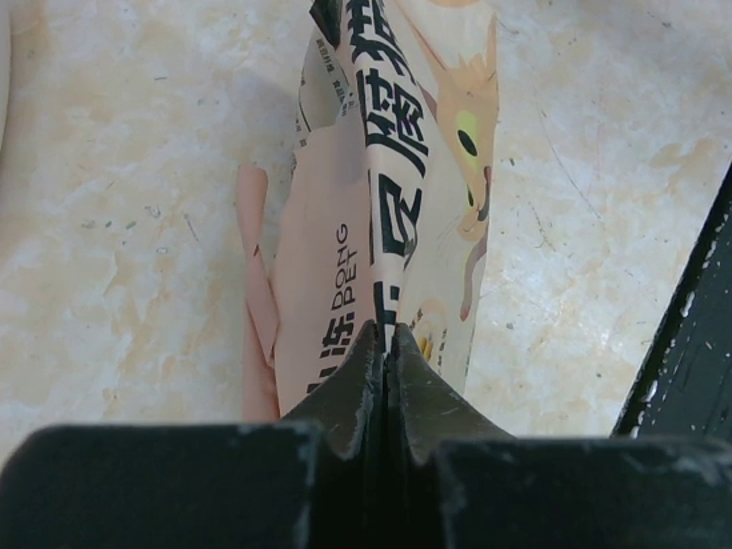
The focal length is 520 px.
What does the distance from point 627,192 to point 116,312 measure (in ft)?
1.093

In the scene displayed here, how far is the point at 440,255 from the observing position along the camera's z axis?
0.548 feet

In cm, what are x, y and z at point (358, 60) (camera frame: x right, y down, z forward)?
(-0.2, -5.8, 14.1)

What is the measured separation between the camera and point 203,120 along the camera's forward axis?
0.336m

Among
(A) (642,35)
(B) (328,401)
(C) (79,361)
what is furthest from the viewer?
(A) (642,35)

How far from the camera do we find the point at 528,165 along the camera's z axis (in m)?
0.343

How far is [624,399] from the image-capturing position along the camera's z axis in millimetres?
316

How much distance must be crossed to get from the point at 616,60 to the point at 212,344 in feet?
1.110

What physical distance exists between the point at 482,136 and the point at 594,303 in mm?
177

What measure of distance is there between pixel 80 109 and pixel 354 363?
1.012 ft

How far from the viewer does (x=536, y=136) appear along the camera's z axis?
34.8 centimetres

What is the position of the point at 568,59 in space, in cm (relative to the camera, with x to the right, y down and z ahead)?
(14.5, -15.3, 36.2)

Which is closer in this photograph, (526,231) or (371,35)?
(371,35)

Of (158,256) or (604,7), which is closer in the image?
(158,256)

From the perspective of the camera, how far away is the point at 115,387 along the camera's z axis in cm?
29.9

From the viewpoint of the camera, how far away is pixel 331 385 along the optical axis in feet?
0.325

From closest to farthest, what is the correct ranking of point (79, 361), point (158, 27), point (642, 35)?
1. point (79, 361)
2. point (158, 27)
3. point (642, 35)

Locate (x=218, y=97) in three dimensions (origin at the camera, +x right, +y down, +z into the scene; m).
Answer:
(-0.096, -0.115, 0.339)

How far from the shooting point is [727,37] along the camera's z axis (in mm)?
376

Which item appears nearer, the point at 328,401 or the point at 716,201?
the point at 328,401

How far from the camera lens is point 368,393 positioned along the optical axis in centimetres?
9.5

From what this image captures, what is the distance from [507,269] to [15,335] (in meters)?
0.293

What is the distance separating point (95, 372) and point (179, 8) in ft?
0.793
